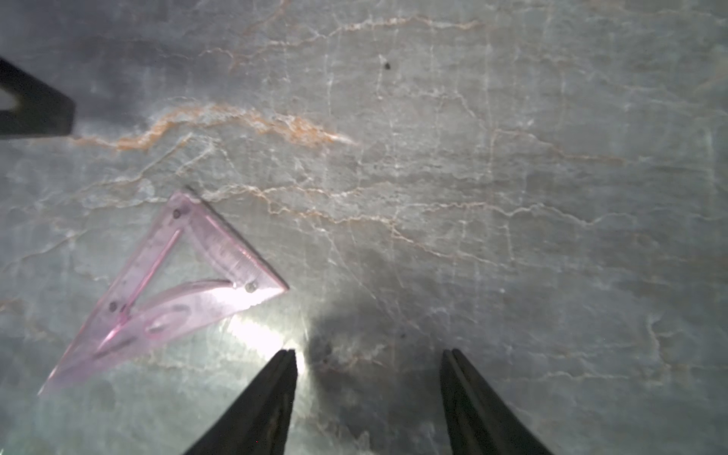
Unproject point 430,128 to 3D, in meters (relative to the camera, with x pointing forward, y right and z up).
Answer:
(0.109, 0.028, 0.037)

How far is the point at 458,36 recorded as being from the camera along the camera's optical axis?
11.0 cm

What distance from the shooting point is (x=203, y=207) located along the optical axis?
121 mm

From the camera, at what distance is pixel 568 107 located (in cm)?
10.3

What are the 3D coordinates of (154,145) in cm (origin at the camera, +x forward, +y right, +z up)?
(12.7, -10.6, 3.5)

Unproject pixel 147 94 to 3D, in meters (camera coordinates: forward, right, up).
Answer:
(0.131, -0.112, 0.061)

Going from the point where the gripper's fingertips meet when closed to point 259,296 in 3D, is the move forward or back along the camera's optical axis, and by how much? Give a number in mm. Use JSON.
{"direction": "forward", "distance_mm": 17}

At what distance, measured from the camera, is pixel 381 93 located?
0.113 m

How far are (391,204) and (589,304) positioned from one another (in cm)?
8.3

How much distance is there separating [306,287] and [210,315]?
46 mm

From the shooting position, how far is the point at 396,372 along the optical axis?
0.103 m

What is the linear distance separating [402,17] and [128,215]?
0.158 m

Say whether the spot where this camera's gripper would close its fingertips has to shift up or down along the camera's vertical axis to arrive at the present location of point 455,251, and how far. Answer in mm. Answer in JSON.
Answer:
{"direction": "up", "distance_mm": 39}

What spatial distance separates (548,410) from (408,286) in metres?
0.066

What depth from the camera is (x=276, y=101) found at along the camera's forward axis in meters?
0.120

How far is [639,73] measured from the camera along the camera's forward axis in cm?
10.1

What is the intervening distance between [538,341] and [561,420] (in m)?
0.027

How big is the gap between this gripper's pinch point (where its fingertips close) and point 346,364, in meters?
0.015

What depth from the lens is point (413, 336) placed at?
10.3 cm

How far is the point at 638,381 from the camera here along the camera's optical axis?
3.64 inches

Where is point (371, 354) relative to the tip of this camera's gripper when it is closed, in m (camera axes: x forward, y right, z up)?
(0.010, 0.002, -0.001)

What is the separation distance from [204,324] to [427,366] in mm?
99
